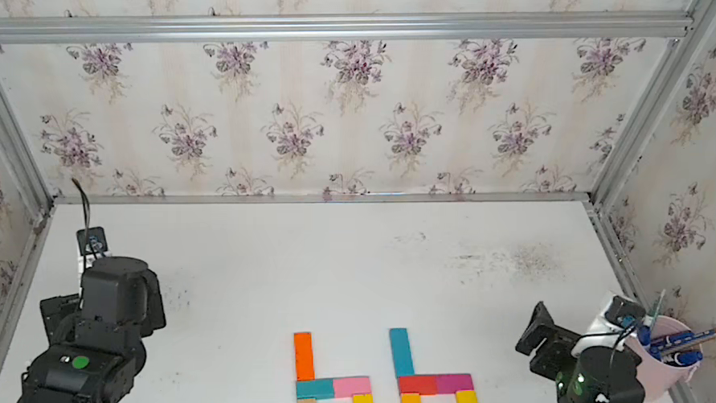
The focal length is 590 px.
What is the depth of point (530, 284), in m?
1.10
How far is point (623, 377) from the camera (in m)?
0.60
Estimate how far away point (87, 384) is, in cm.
53.2
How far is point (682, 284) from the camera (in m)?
1.05
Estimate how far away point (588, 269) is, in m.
1.12
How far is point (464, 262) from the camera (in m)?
1.13
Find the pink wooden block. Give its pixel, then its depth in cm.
(346, 387), 94.8 cm
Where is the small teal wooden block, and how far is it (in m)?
(319, 388), 0.950 m
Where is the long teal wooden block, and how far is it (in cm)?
(404, 364), 96.4 cm
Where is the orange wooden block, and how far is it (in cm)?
(304, 362), 97.3 cm
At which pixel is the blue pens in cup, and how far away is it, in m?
(677, 349), 0.893 m
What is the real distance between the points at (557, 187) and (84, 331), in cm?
105.4
